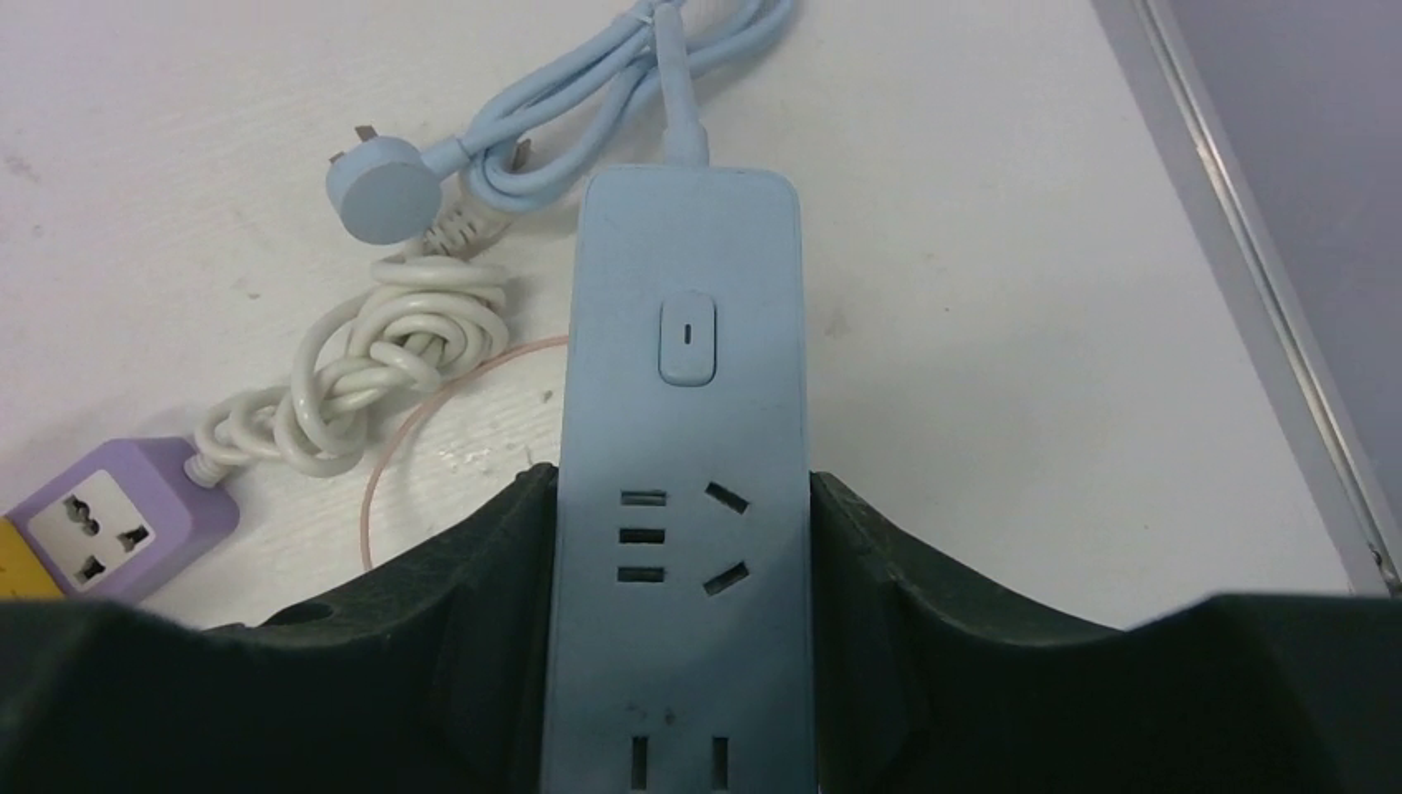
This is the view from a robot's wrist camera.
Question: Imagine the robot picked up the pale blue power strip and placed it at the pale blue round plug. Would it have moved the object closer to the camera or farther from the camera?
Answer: farther

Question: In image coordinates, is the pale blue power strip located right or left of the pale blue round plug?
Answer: right

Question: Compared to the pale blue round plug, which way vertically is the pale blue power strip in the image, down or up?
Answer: down

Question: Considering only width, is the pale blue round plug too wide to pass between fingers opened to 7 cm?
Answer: no

